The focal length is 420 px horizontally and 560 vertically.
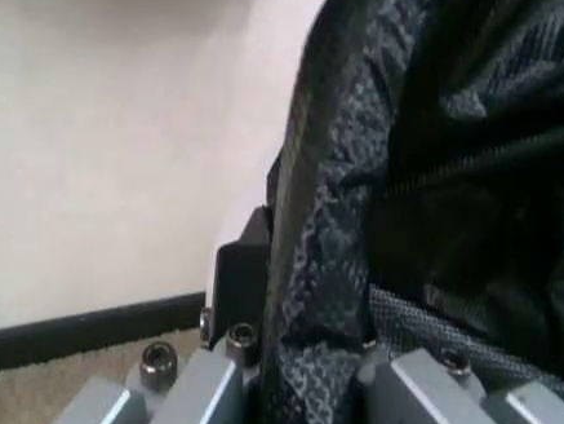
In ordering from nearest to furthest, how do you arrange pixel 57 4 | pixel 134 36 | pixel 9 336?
pixel 57 4 < pixel 134 36 < pixel 9 336

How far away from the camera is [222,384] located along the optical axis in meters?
0.080

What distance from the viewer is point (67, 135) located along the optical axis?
0.417 metres

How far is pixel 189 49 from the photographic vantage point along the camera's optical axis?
1.490 feet

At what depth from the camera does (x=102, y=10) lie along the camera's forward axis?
0.383 m

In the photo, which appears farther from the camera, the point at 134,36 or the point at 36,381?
the point at 36,381

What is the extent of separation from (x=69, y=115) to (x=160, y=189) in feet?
0.453

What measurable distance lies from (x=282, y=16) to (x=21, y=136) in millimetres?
304

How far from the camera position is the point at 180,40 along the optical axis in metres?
0.444

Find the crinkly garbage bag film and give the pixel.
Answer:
[332, 257]

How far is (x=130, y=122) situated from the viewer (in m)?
0.454

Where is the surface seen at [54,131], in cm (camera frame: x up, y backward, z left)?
(6.2, -40.7, 23.2)

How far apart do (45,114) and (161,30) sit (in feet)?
0.436

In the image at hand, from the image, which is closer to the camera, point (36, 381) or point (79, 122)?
point (79, 122)

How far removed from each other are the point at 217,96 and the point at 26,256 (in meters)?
0.264

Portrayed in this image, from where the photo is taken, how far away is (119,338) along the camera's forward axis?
0.590 meters

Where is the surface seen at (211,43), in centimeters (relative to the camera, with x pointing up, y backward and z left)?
(14.1, -46.7, 8.0)

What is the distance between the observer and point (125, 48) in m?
0.412
